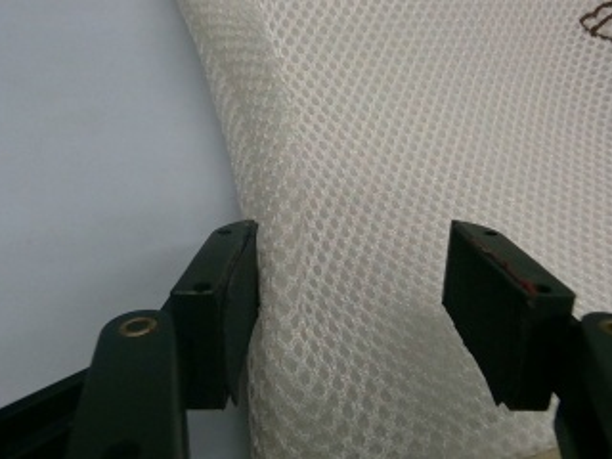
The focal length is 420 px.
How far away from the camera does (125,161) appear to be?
5.51 inches

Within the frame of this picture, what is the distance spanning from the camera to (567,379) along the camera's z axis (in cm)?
6.5

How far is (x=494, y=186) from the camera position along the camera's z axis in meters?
0.148

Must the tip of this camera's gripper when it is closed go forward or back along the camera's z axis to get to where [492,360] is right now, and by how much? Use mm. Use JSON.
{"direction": "back", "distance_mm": 36}

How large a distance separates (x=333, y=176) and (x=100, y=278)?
0.076 meters

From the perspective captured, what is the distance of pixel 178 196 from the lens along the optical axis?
0.138m

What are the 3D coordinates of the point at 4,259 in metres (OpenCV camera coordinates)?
(-0.087, 0.009, 0.121)

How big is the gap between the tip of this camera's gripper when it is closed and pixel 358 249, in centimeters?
0.5

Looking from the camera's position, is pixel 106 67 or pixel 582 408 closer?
pixel 582 408

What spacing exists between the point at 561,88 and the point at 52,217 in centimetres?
20.9

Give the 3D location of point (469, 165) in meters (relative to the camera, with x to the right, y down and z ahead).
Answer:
(0.060, -0.023, 0.150)

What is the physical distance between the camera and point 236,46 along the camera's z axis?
135mm

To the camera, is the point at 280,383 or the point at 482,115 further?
the point at 482,115

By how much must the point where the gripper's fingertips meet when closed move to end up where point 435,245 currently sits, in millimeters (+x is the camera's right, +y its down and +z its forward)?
(27, -3, 12)

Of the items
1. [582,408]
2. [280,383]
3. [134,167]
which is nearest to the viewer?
[582,408]

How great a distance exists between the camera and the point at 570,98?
0.183m

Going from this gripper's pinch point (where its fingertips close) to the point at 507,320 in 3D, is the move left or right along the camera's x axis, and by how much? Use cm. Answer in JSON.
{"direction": "right", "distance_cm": 2.4}

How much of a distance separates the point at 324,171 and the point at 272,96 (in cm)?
2.7

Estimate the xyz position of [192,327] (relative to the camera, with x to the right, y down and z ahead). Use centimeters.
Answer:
(-1.9, 1.6, 6.9)

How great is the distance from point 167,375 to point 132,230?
0.278ft

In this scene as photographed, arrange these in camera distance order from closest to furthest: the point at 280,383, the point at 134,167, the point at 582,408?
the point at 582,408
the point at 280,383
the point at 134,167

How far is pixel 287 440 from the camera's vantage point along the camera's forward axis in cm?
8.6

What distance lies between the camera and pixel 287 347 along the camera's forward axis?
9.3 cm

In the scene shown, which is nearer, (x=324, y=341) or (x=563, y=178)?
(x=324, y=341)

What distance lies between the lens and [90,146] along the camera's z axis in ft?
0.461

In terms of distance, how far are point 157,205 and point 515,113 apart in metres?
0.147

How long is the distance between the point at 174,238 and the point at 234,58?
6.0 centimetres
